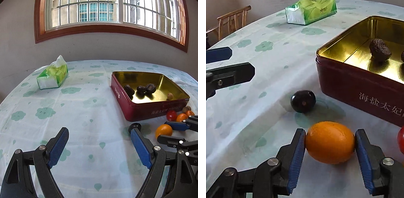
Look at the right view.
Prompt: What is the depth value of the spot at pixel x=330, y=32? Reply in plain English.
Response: Measured from the camera, the spot at pixel x=330, y=32 is 31.6 cm away.

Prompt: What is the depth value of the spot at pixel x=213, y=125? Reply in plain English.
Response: Measured from the camera, the spot at pixel x=213, y=125 is 18.7 cm away.

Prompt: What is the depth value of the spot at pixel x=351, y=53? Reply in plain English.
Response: Measured from the camera, the spot at pixel x=351, y=53 is 22.2 cm away.

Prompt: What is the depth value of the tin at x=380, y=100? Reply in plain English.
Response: Measured from the camera, the tin at x=380, y=100 is 12.4 cm away.

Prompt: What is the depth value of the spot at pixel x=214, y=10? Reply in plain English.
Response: Measured from the camera, the spot at pixel x=214, y=10 is 208.5 cm away.

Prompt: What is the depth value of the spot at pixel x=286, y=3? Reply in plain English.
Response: Measured from the camera, the spot at pixel x=286, y=3 is 113.5 cm away.

